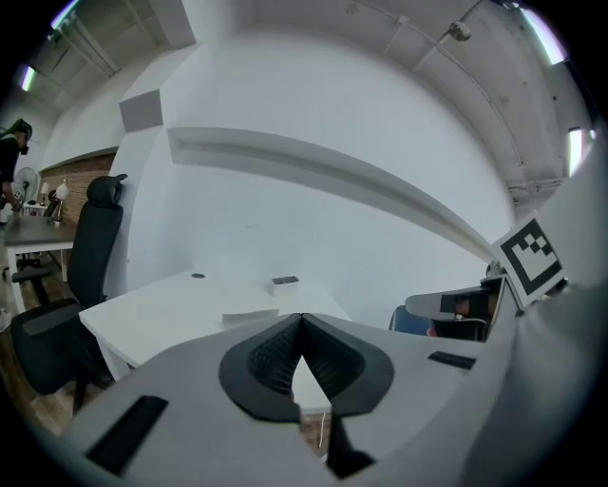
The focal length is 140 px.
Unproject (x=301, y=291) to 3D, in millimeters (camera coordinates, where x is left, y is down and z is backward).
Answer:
(5, 251, -733)

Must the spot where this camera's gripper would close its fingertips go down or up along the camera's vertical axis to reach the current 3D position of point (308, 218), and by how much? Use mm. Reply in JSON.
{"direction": "up", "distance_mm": 186}

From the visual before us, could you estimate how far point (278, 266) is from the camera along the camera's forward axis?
0.720 meters

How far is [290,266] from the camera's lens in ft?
2.391

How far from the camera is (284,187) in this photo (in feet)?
2.284

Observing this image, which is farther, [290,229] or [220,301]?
[290,229]

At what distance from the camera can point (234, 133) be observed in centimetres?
54.3

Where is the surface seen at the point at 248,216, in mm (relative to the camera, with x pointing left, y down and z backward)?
(269, -138, -681)

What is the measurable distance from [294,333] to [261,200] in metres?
0.685

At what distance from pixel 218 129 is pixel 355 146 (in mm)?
663

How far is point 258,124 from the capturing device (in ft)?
1.701

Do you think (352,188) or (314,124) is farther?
(352,188)

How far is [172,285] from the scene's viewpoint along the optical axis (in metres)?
0.419

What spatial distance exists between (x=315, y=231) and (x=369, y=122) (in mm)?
675

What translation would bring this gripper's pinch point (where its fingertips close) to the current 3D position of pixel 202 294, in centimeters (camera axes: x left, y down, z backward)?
(37.3, 13.1, -33.8)

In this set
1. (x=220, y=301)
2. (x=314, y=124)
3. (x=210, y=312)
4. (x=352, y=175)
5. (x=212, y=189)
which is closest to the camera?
(x=210, y=312)

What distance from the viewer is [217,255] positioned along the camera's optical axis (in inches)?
26.26

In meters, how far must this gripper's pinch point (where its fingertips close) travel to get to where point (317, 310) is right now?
0.496

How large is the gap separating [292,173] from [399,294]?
1031mm

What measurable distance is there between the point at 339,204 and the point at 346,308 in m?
0.604

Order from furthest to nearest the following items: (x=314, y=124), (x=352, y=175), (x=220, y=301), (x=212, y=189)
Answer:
(x=352, y=175) > (x=212, y=189) > (x=314, y=124) > (x=220, y=301)

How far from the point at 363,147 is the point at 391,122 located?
0.349m

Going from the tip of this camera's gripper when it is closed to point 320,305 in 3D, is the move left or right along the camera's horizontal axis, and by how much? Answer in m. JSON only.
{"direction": "right", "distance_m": 0.072}

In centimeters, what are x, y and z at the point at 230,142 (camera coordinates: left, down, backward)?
(37.7, -53.3, -61.0)

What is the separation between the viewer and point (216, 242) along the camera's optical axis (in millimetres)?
662

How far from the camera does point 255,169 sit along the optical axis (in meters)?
0.667

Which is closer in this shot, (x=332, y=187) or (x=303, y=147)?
(x=303, y=147)
